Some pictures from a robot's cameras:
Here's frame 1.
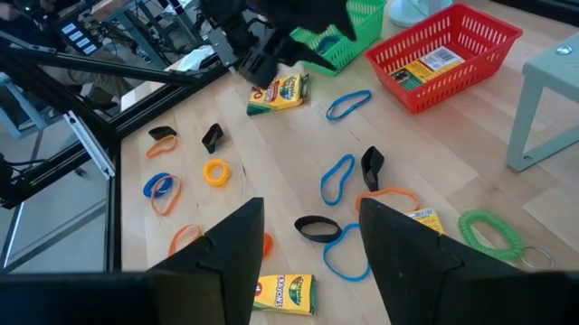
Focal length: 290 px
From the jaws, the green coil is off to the right as seen in the photo.
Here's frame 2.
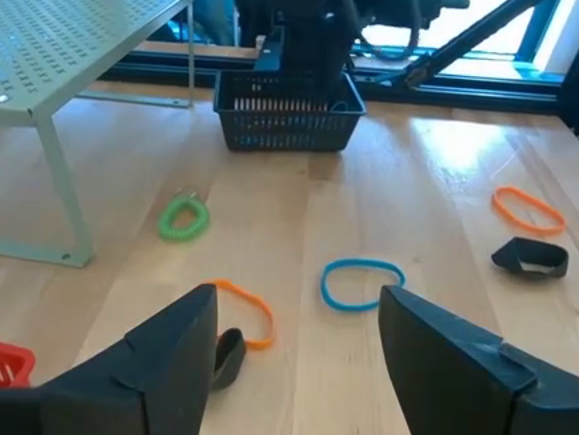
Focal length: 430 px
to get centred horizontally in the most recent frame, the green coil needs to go right.
